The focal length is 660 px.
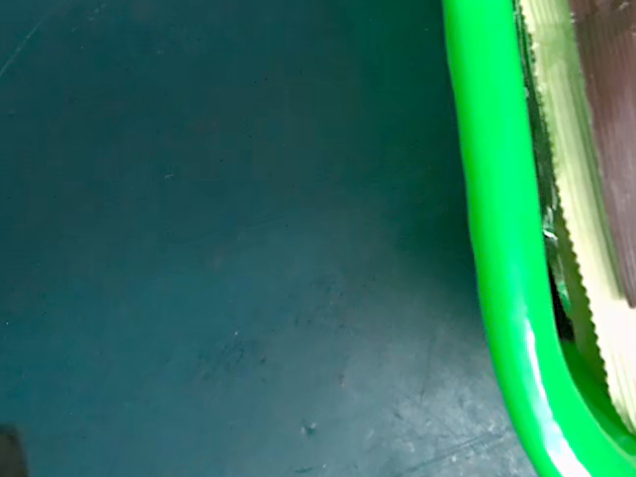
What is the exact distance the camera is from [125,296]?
0.820 feet

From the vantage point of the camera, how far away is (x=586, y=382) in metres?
0.20

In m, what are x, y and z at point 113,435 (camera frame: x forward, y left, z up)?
(0.253, 0.071, -0.061)

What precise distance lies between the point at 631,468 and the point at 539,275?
0.05m

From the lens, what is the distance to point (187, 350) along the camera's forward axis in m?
0.25

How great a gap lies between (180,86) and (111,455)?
0.12 m

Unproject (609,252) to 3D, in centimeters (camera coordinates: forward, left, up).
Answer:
(19.2, -8.3, -0.2)

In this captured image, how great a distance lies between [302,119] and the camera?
24.8 cm

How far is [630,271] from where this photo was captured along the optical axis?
18.7cm

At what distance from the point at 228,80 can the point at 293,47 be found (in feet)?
0.09

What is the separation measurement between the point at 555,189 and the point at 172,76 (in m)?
0.14

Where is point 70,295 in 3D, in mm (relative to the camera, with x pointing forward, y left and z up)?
(249, 88, -16)

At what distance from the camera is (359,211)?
0.821 ft

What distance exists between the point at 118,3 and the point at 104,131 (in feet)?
0.15

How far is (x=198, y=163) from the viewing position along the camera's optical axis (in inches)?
9.75

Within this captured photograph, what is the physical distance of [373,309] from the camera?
25.3cm

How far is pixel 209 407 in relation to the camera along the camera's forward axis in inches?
9.96

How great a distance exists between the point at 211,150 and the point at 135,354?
7.2cm
